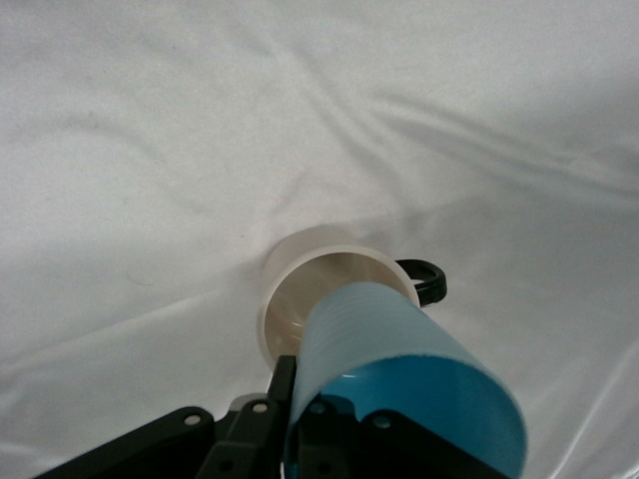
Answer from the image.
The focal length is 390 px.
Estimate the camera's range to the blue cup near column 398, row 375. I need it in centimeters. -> 18.5 cm
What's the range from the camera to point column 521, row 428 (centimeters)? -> 12.8 cm
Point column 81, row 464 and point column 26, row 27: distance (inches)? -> 10.6 in
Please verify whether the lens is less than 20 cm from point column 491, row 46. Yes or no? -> No
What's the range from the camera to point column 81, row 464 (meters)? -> 0.091 m
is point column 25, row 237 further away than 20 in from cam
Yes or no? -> No
